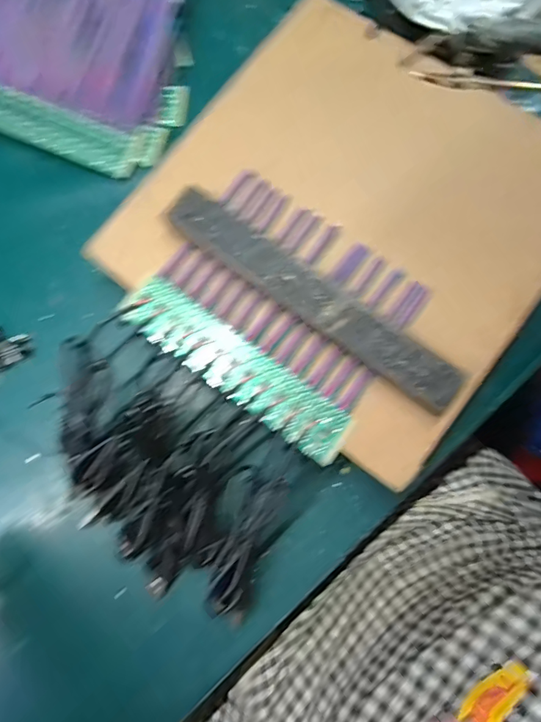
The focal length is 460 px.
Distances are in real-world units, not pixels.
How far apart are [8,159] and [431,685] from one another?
1.454 ft

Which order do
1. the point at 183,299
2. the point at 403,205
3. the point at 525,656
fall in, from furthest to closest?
the point at 403,205 > the point at 183,299 > the point at 525,656

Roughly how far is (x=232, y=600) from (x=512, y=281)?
0.267 m

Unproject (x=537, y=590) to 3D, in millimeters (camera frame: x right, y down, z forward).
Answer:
(141, 122, 245)

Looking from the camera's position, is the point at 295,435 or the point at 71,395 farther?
the point at 71,395

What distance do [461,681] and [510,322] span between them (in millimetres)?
201

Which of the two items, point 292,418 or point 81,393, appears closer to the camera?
point 292,418

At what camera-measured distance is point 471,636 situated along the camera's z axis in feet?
0.803

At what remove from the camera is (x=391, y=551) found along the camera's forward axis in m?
0.343

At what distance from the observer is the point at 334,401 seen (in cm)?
28.5

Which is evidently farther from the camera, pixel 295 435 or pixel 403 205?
pixel 403 205

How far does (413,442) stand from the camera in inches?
11.04

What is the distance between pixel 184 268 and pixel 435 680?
27.4 cm

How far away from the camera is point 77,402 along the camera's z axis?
310 millimetres

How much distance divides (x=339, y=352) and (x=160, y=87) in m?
0.256

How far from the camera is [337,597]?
1.103 feet

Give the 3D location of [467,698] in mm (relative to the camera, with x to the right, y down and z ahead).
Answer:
(92, 158, 217)

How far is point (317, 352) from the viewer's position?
289mm

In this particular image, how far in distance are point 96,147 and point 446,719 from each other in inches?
16.27

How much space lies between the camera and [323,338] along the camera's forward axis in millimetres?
289

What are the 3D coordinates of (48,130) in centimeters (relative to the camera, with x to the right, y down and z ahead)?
(-16.8, -17.4, 35.0)

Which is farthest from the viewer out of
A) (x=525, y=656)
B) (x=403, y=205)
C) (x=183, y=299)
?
(x=403, y=205)

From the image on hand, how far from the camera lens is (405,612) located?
306 millimetres
